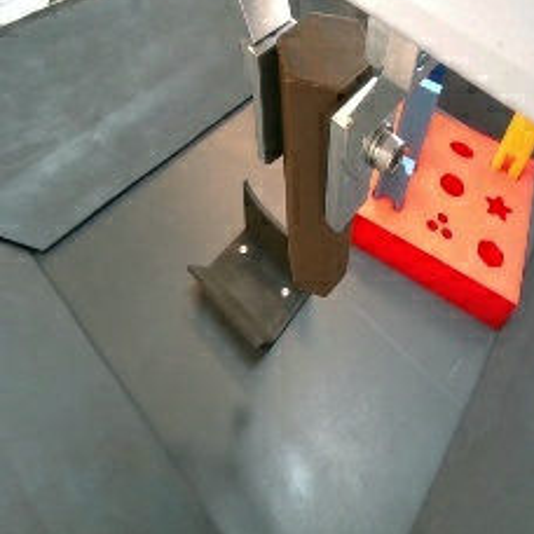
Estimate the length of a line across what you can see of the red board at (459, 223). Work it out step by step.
Real size ≈ 18.4 cm
Edges: (422, 285), (492, 168)
Size in the image = √((492 − 422)² + (285 − 168)²) = 136 px
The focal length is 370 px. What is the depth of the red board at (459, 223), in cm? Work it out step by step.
Distance from the camera = focal length × real size ÷ size in the image = 370 × 18.4 ÷ 136 = 50.1 cm
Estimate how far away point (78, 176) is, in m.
0.513
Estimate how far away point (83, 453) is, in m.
0.320
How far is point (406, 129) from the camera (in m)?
0.507
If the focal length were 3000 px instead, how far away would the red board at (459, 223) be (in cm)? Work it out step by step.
Distance from the camera = focal length × real size ÷ size in the image = 3000 × 18.4 ÷ 136 = 405.9 cm
